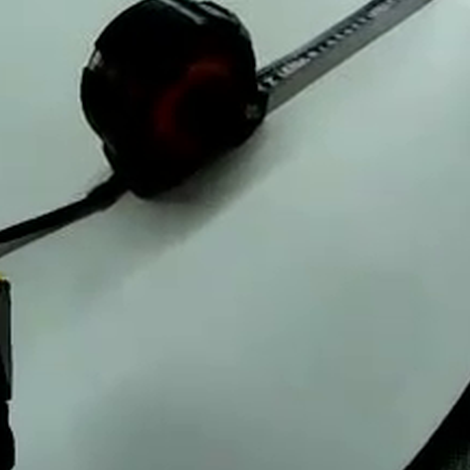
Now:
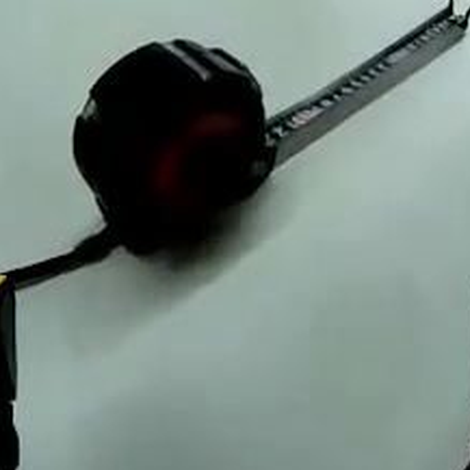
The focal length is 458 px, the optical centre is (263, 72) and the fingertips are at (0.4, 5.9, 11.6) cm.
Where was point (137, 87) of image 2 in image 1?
[136, 36]
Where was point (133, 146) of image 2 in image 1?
[134, 91]
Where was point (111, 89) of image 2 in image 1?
[113, 40]
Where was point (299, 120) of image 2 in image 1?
[289, 70]
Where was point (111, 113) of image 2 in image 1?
[114, 62]
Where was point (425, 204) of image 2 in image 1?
[412, 143]
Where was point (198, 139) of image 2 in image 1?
[193, 81]
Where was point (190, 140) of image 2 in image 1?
[186, 82]
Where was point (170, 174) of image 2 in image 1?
[168, 117]
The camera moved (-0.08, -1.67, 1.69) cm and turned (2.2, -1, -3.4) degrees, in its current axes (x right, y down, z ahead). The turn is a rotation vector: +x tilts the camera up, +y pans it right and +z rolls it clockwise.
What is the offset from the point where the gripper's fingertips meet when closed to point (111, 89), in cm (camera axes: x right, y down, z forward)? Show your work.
Same point in image 1: (113, 40)
Lens distortion: too large to triangulate
Depth by eye ≈ 17.3 cm
Right of the camera ≈ -6.0 cm
Down from the camera ≈ 0.7 cm
From the fingertips = (right, down, depth) - fingertips = (-6.0, 0.7, 17.3) - (0.4, 5.9, 11.6) = (-6.4, -5.2, 5.7) cm
Between the fingers? no
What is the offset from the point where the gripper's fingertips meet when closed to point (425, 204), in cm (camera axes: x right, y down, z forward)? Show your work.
Same point in image 1: (412, 143)
Lens distortion: too large to triangulate
Depth by eye ≈ 23.0 cm
Right of the camera ≈ 8.8 cm
Down from the camera ≈ 7.1 cm
From the fingertips = (right, down, depth) - fingertips = (8.8, 7.1, 23.0) - (0.4, 5.9, 11.6) = (8.4, 1.2, 11.4) cm
Between the fingers? no
